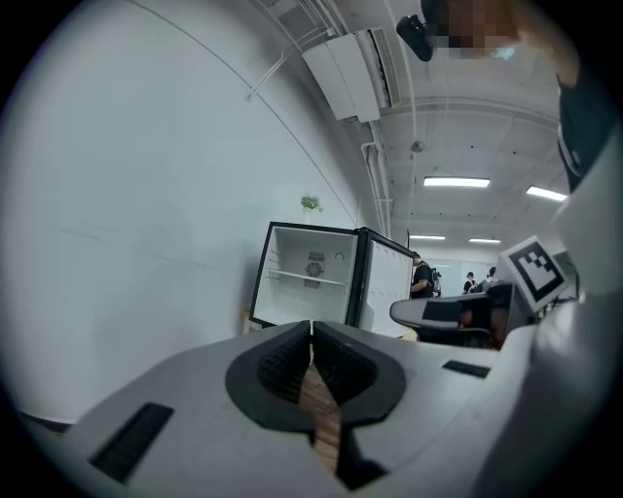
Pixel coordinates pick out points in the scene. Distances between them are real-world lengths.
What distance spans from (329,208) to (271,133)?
42.33 inches

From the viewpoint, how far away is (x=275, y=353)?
0.223 feet

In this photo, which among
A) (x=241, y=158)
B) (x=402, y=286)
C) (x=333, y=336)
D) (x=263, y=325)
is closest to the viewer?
(x=333, y=336)

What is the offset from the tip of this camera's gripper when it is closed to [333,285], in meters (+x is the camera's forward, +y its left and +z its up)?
(0.654, -0.106, -0.144)

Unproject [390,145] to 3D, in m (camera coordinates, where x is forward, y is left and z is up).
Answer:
(2.076, -1.376, 1.809)

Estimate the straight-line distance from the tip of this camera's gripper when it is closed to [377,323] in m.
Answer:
0.548

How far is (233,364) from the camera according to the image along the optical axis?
50mm

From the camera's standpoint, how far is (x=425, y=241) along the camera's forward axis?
4411 mm

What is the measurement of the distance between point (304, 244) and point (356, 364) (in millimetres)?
781

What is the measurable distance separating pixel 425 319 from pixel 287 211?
1110 mm

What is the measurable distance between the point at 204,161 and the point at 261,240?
552mm

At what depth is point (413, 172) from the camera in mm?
2440

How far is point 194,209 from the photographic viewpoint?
0.556 meters

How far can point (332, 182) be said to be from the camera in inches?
70.49

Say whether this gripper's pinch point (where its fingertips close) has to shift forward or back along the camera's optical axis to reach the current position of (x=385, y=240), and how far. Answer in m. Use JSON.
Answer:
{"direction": "forward", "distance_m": 0.486}

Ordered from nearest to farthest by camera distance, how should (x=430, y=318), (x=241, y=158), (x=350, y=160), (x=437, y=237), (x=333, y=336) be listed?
(x=333, y=336), (x=430, y=318), (x=241, y=158), (x=350, y=160), (x=437, y=237)

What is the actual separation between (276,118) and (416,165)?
8.867ft

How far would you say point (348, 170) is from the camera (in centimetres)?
227.9

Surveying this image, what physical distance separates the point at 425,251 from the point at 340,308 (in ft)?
17.145

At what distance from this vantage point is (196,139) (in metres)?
0.493

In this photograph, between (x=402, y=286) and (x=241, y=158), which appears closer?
(x=402, y=286)

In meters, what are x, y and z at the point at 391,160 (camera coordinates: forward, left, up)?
(2.404, -1.553, 1.731)

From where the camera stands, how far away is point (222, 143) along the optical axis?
0.611 m

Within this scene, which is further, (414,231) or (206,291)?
(414,231)

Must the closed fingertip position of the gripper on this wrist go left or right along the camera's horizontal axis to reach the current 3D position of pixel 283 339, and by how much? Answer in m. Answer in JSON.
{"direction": "left", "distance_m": 0.025}

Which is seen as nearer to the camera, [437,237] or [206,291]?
[206,291]

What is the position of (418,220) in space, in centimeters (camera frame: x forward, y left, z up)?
(409.8, -341.5, 91.4)
